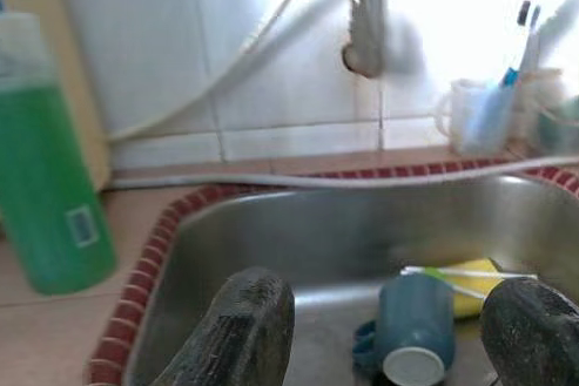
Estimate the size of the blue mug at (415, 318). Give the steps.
Physical span ≈ 11.4 cm
Opposite edges: (390, 381), (433, 276)
Span in pixels = √((433 − 390)² + (381 − 276)²) = 113 px
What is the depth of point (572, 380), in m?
0.069
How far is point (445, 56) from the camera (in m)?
0.548
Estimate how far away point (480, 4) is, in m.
0.527
